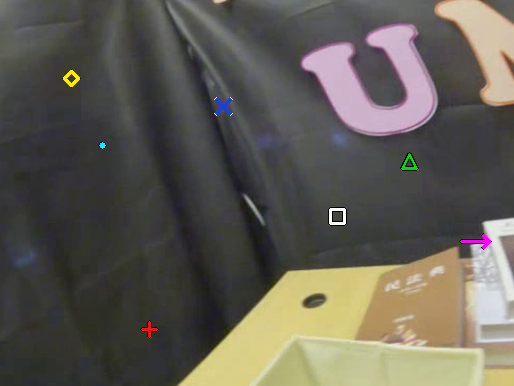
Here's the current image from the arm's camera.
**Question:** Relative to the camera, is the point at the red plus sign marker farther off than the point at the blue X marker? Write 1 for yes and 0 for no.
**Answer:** 0

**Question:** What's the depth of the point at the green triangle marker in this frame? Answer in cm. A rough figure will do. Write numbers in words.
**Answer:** eighty centimetres

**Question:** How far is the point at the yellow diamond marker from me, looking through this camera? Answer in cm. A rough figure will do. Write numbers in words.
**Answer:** seventy-five centimetres

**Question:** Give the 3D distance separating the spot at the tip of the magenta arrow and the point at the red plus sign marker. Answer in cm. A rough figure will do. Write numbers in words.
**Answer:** seventy-three centimetres

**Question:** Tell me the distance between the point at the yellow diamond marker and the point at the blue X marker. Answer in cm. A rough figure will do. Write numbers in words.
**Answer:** forty-seven centimetres

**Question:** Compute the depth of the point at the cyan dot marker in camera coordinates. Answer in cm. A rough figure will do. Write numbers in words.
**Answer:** seventy-seven centimetres

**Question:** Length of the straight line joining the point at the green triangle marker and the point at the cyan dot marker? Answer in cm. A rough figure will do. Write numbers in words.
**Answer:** seventy-three centimetres

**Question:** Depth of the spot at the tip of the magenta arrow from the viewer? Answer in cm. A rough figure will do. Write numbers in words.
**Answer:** forty-eight centimetres

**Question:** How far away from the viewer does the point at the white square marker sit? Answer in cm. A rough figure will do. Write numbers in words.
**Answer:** ninety-four centimetres

